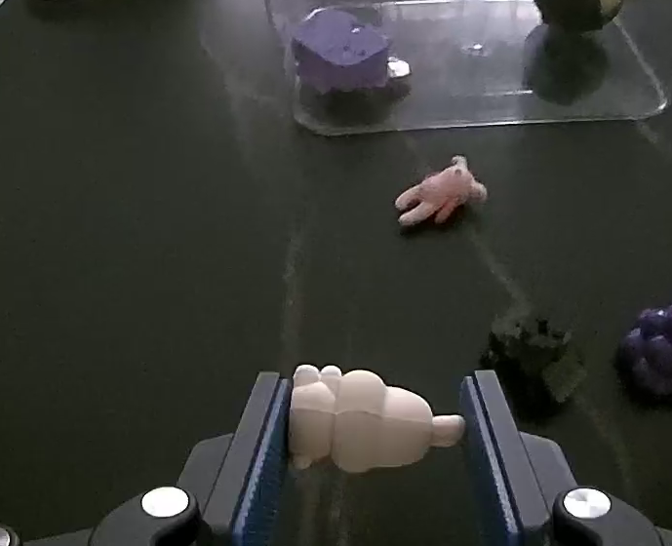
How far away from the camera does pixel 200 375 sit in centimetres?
23.7

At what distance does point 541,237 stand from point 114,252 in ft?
0.657

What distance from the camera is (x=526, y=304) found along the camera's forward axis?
241 millimetres

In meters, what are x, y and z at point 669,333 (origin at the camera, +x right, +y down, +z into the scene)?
(0.122, 0.024, 0.197)

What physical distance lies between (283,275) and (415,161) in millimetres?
89

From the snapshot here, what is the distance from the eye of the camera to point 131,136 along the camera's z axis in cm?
32.6

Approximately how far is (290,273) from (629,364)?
5.77 inches

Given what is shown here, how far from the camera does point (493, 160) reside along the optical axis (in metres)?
0.288

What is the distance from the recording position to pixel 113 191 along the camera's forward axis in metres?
0.301

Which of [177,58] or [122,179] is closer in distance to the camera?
[122,179]

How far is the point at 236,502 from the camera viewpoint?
8.2 centimetres

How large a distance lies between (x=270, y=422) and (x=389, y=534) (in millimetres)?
115

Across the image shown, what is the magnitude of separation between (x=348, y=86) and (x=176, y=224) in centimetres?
10.7

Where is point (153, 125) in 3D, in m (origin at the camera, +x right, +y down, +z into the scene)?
(-0.106, -0.084, 0.329)

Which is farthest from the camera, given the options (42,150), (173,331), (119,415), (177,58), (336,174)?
(177,58)

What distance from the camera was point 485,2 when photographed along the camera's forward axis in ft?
0.776

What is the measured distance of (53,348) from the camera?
25.0cm

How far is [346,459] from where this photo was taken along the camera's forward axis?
0.366 ft

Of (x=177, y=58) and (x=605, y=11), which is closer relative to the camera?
(x=605, y=11)

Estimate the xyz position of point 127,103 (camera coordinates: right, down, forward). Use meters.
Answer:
(-0.129, -0.102, 0.344)

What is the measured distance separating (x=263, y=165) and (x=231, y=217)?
36 millimetres

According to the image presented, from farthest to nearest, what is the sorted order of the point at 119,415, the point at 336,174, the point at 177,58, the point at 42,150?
the point at 177,58
the point at 42,150
the point at 336,174
the point at 119,415

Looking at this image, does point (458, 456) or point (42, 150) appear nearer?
point (458, 456)
